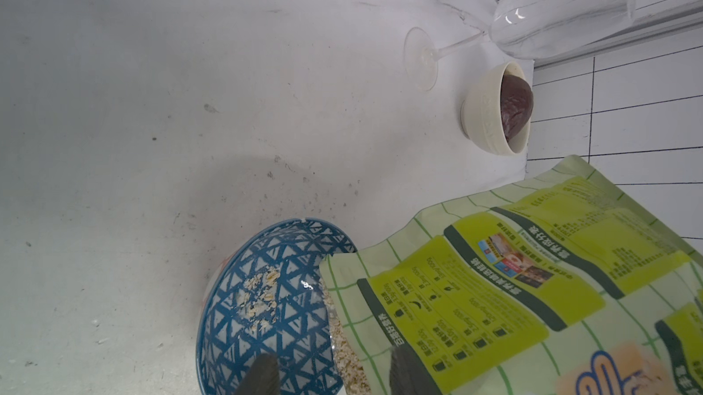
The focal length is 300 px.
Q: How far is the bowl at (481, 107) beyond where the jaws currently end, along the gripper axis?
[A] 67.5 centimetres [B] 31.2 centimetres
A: [B]
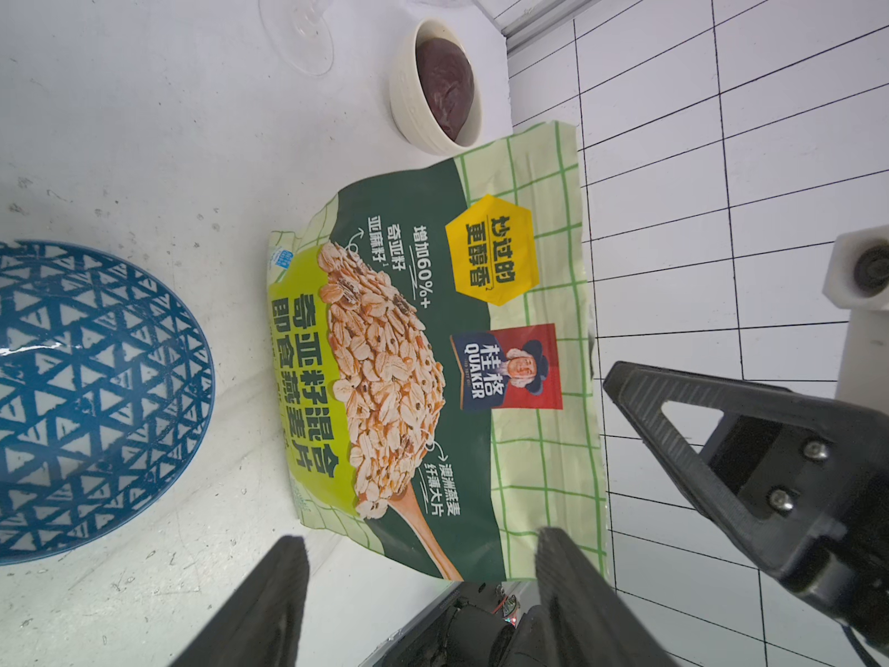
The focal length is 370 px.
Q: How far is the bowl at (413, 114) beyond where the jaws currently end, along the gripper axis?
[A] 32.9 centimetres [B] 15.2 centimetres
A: [A]
